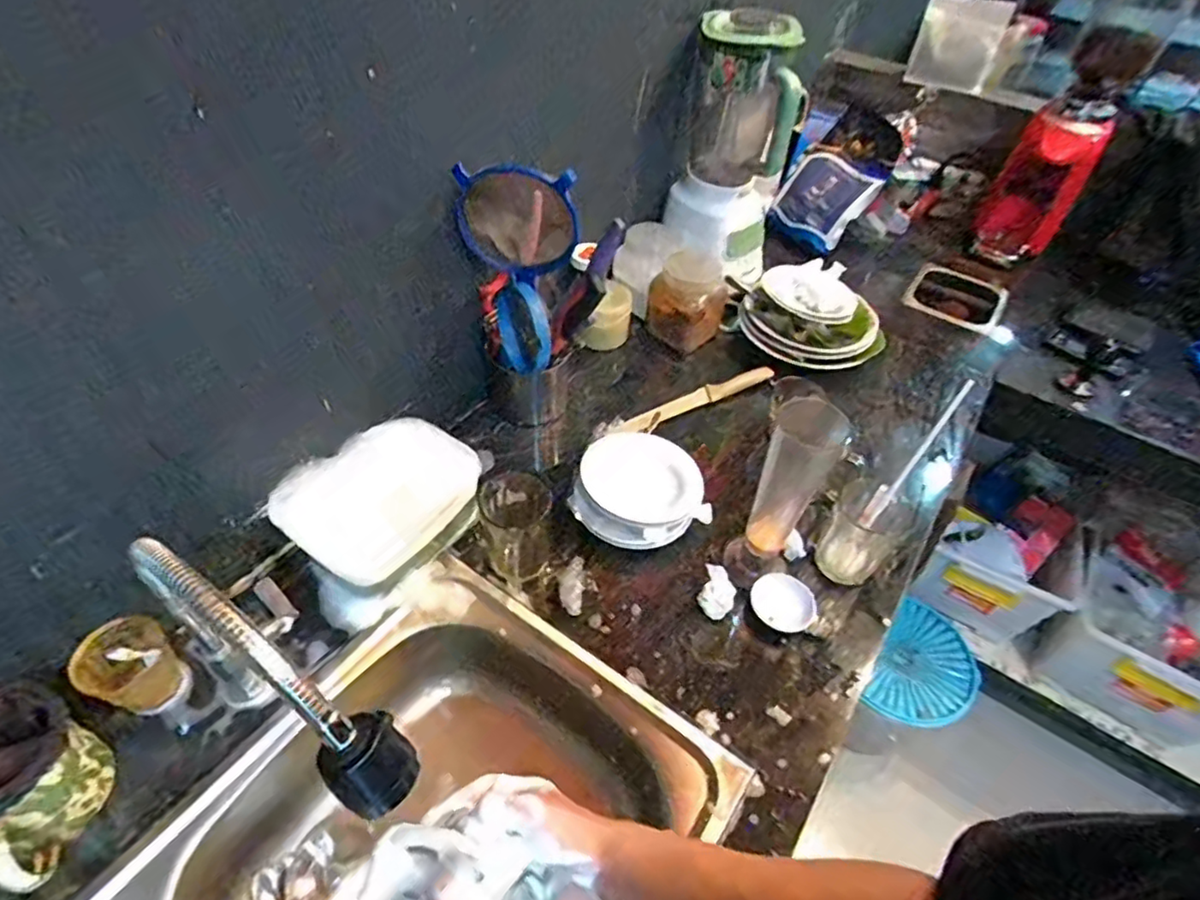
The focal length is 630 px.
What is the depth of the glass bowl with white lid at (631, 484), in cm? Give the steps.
Edge pixels: (567, 504), (710, 504)
Real size ≈ 17.5 cm
Size in the image = 710 - 567 = 143 px
Distance = focal length * real size / size in the image = 630 * 17.5 / 143 = 77.1 cm
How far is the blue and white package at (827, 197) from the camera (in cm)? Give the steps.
Edge pixels: (848, 162), (793, 241)
Real size ≈ 18.3 cm
Size in the image = sqrt((848 - 793)^2 + (241 - 162)^2) = 96 px
Distance = focal length * real size / size in the image = 630 * 18.3 / 96 = 120.1 cm
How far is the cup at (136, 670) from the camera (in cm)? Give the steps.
Edge pixels: (66, 669), (191, 670)
Real size ≈ 11.7 cm
Size in the image = sqrt((191 - 66)^2 + (670 - 669)^2) = 125 px
Distance = focal length * real size / size in the image = 630 * 11.7 / 125 = 59.0 cm
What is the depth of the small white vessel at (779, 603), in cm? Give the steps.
Edge pixels: (749, 603), (816, 603)
Real size ≈ 7.5 cm
Size in the image = 816 - 749 = 67 px
Distance = focal length * real size / size in the image = 630 * 7.5 / 67 = 70.5 cm
